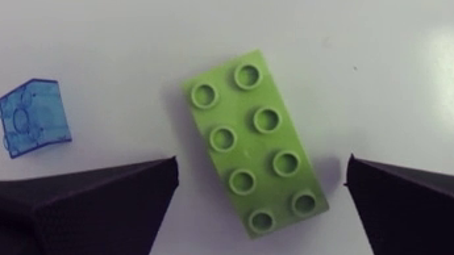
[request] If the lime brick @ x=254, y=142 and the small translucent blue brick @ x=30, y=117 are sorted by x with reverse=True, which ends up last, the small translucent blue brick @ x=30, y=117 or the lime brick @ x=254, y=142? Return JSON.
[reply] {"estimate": "the small translucent blue brick"}
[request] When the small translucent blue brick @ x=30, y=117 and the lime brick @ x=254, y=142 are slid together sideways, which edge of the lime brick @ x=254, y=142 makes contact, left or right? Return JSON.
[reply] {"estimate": "left"}
